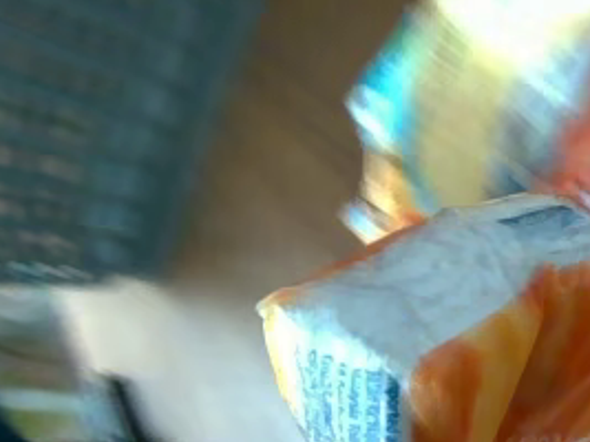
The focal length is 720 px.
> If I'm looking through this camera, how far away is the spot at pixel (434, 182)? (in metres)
0.320 metres
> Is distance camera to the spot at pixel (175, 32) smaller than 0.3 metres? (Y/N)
N
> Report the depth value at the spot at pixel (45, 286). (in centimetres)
66.7 centimetres
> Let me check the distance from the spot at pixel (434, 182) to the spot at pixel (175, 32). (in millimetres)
371 millimetres
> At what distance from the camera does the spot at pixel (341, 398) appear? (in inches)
3.0 inches
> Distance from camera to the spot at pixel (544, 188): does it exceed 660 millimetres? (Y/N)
N
